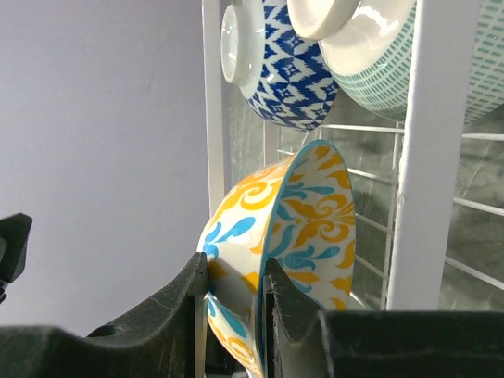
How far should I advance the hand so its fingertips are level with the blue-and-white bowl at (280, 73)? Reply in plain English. Moving straight along its axis, the tool tip reaches the level of the blue-and-white bowl at (280, 73) after 0.126 m.
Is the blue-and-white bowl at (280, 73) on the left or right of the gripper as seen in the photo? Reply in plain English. Relative to my fingers, the blue-and-white bowl at (280, 73) is on my right.
